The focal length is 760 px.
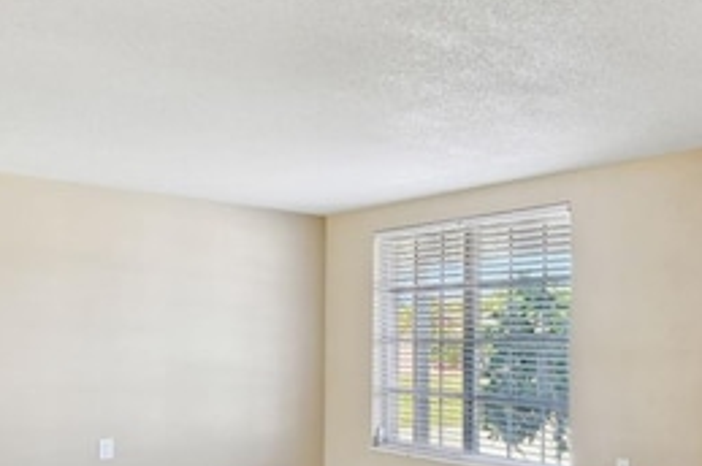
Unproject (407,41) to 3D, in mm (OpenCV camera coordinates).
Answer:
(217, -629, 2678)

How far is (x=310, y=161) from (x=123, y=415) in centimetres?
227

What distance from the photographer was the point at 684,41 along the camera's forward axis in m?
2.45

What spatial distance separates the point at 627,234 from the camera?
13.3ft

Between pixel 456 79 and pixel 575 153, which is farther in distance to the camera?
pixel 575 153

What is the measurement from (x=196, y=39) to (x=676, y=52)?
1.62 meters

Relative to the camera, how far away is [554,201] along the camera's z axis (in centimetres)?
451

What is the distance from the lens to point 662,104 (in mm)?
3092

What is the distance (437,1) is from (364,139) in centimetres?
163

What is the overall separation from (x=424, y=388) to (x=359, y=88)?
9.40 ft

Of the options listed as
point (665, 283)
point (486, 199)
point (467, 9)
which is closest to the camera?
point (467, 9)

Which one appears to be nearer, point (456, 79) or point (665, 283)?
point (456, 79)

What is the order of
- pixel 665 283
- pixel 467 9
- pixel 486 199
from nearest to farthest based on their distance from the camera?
1. pixel 467 9
2. pixel 665 283
3. pixel 486 199

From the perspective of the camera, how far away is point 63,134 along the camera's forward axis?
421cm

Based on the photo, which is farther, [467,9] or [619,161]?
[619,161]

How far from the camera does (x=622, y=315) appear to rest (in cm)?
401

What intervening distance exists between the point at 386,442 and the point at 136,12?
3886mm

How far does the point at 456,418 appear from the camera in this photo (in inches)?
203

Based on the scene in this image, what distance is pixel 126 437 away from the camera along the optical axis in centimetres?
541

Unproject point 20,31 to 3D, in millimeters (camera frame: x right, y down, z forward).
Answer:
(-1010, -622, 2901)

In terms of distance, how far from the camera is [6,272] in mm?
5200

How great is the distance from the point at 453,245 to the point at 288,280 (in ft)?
5.07

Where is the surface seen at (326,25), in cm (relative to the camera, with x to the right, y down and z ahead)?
(-4, -64, 262)
